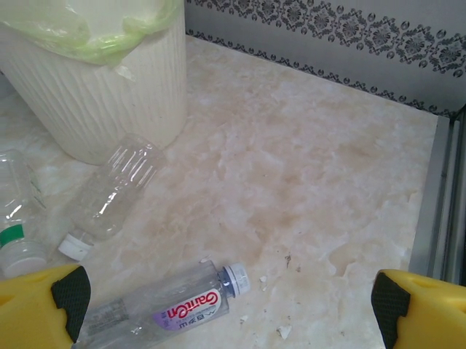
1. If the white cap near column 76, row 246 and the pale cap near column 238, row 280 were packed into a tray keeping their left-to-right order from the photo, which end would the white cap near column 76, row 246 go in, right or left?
Left
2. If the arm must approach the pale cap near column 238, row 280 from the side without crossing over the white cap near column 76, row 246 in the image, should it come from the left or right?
Right
